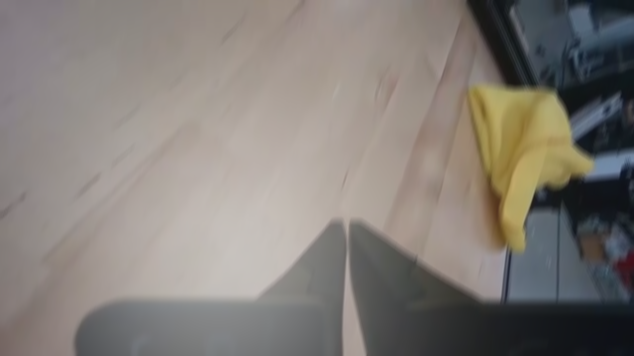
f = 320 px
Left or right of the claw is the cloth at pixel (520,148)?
Right, that's it.
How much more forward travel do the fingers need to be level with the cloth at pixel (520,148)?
8.8 inches from the fingertips.
